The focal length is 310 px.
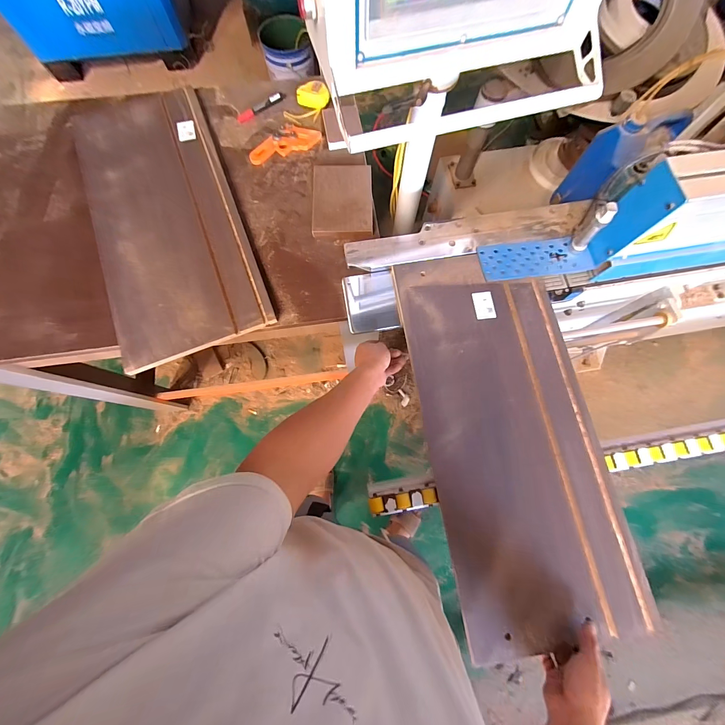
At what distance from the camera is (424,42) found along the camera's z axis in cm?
45.6

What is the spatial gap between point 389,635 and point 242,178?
93.0 cm

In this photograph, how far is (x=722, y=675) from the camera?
119.3 centimetres

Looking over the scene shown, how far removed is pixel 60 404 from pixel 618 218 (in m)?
2.129

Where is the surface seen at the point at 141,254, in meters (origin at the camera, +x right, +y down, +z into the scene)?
(-0.487, -0.238, 0.681)

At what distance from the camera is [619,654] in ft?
4.218

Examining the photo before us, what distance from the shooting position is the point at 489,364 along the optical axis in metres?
0.620

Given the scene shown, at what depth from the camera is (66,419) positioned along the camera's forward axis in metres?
1.438

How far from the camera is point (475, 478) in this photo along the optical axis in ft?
1.831

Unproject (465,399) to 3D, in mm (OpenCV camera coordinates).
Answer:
(199, 72, 597)

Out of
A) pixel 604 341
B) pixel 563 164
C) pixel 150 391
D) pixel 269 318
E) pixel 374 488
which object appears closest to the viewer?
pixel 374 488

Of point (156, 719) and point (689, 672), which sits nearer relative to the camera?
point (156, 719)

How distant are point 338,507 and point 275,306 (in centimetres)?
102.1

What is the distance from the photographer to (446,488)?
0.562 m

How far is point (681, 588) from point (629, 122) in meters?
1.768

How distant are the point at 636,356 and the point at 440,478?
1542 mm

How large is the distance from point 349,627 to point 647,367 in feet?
6.199

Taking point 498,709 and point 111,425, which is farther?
point 111,425

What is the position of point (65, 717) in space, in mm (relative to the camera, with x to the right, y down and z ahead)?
(-125, 150, 130)

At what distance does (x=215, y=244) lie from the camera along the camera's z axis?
2.325 feet

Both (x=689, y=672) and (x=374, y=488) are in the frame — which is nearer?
(x=374, y=488)

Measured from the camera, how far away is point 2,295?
69.0 cm

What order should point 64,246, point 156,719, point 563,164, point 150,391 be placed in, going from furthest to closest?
1. point 150,391
2. point 563,164
3. point 64,246
4. point 156,719
